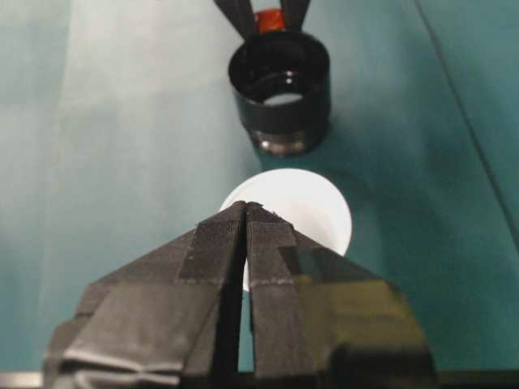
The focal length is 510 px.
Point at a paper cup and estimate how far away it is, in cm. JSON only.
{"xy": [312, 211], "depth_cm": 34.9}
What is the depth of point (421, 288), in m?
0.321
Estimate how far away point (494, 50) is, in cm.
41.0
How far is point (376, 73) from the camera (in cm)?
41.7
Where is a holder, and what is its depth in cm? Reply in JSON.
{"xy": [280, 92], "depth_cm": 38.1}
